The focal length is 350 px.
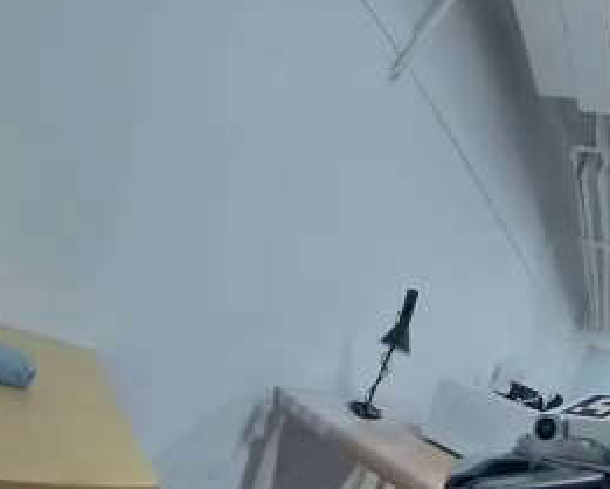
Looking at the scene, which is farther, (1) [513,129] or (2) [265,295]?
(1) [513,129]

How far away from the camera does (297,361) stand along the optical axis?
1.43 meters

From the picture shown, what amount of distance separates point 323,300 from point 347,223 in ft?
1.06

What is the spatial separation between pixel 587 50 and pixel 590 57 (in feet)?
0.15

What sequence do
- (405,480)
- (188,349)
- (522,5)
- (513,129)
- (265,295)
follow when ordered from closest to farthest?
(405,480), (188,349), (265,295), (522,5), (513,129)

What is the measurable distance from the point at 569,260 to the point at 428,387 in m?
3.07

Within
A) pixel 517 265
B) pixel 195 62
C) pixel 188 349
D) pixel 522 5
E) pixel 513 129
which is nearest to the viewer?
pixel 195 62

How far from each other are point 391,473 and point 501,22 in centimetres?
239.4

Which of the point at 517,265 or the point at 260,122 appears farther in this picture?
the point at 517,265

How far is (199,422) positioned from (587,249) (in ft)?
12.16

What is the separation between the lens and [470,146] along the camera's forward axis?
1869 mm

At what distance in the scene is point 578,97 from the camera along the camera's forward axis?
1.68 metres

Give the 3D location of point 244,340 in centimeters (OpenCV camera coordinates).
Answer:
(-22.0, 32.2, 127.4)

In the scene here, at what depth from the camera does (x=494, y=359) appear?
2.63 m

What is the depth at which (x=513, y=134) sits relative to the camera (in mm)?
2142

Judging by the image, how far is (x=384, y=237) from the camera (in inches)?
63.06

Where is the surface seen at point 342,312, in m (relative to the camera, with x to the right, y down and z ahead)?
(0.150, 0.287, 1.530)

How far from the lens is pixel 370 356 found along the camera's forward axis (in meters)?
1.67

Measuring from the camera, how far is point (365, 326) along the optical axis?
1621 millimetres

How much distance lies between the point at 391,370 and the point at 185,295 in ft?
3.76

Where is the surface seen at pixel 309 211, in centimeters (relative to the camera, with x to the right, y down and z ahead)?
(1.5, -11.8, 135.5)

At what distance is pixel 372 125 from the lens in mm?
1443

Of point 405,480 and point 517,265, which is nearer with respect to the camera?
point 405,480
